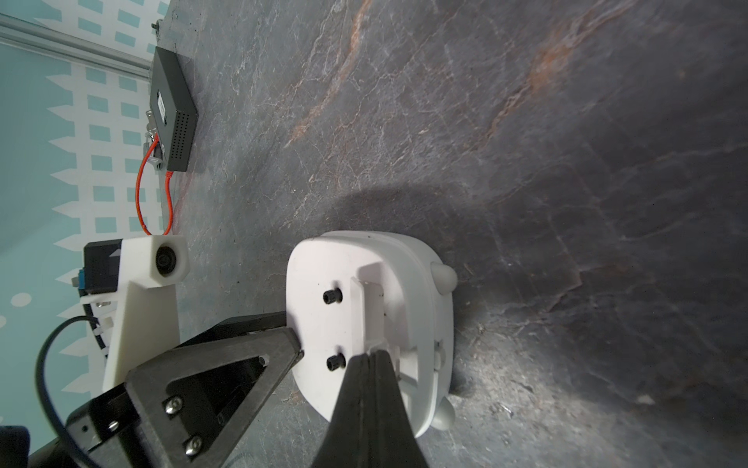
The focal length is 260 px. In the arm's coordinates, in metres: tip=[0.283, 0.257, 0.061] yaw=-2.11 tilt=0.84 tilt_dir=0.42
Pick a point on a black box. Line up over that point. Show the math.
Black box: pixel (172, 106)
Where the gripper would land: (396, 359)
Gap right in the picture ≈ -0.385 m
Gap up in the picture ≈ 0.197 m
Picture right, in the arm's axes = (cos(yaw), sin(yaw)) = (cos(-2.11), sin(-2.11)) = (-0.513, -0.858)
Picture up, in the arm's axes = (-sin(yaw), cos(yaw)) = (0.858, -0.513)
Move = gap right · picture right + gap up · picture up = -0.385 · (-0.513, -0.858) + 0.197 · (0.858, -0.513) = (0.367, 0.229) m
Target = tip + move = (0.283, 0.257) + (0.367, 0.229) = (0.650, 0.486) m
Distance to move = √(0.367² + 0.229²) = 0.433 m
Lined up to begin with (within 0.02 m)? 0.433 ≥ 0.02, so no
